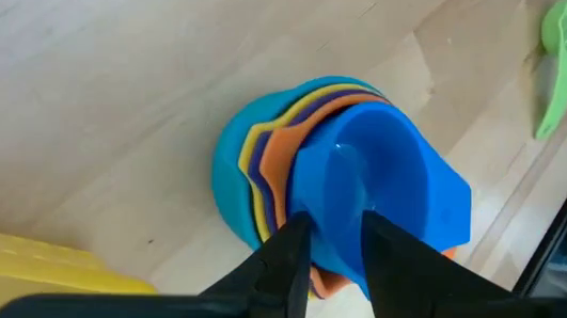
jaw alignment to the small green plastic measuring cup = Right: 8.8 in / up: 2.7 in.
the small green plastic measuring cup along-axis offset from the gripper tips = 9.1 in.
